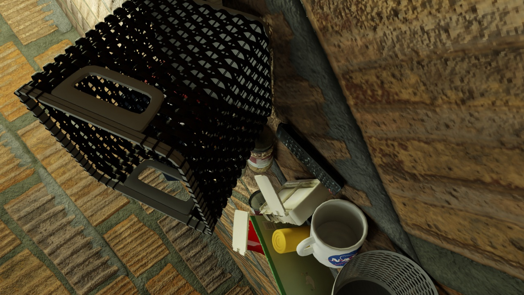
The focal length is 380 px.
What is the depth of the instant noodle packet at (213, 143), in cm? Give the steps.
Opposite edges: (211, 103), (214, 183)
Physical span across the line of sight ≈ 19.5 cm
Span in the image = √((214 − 211)² + (183 − 103)²) = 80 px
Depth = focal length × physical span / span in the image = 380 × 19.5 / 80 = 92.6 cm
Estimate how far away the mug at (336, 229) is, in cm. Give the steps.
Opposite edges: (351, 202), (321, 263)
Physical span across the line of sight ≈ 11.6 cm
Span in the image = √((351 − 321)² + (263 − 202)²) = 68 px
Depth = focal length × physical span / span in the image = 380 × 11.6 / 68 = 64.8 cm
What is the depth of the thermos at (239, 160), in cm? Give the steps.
Opposite edges: (238, 150), (238, 178)
Physical span across the line of sight ≈ 6.9 cm
Span in the image = 178 − 150 = 28 px
Depth = focal length × physical span / span in the image = 380 × 6.9 / 28 = 93.6 cm
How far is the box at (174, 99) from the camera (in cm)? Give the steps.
Opposite edges: (173, 60), (173, 133)
Physical span across the line of sight ≈ 17.4 cm
Span in the image = 133 − 60 = 73 px
Depth = focal length × physical span / span in the image = 380 × 17.4 / 73 = 90.6 cm
